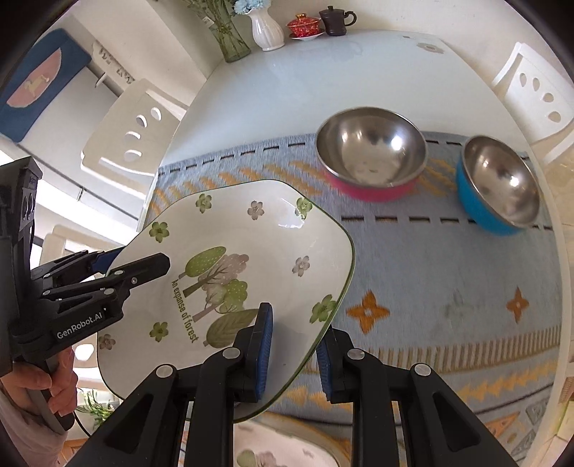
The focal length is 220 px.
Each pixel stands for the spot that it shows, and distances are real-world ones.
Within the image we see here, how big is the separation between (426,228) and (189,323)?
0.23 m

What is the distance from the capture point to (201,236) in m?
0.17

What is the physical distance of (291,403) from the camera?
0.19 meters

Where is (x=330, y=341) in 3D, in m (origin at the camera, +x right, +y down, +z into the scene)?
(0.018, 0.037, 0.087)

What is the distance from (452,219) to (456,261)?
47 mm

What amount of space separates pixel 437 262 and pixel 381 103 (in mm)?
256

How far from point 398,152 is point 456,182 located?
8.6 cm

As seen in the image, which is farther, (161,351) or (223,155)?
(223,155)

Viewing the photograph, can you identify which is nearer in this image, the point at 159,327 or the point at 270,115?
the point at 159,327

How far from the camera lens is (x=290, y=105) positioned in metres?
0.32

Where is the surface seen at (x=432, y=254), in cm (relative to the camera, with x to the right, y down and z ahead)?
(14.5, 0.1, 19.0)

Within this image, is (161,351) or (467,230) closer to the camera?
(161,351)

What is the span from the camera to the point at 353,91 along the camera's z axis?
0.29m

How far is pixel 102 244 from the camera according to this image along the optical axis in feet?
1.19

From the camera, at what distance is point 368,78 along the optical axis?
0.29 meters

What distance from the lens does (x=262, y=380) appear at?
0.239 feet

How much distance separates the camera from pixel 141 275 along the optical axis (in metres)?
0.13
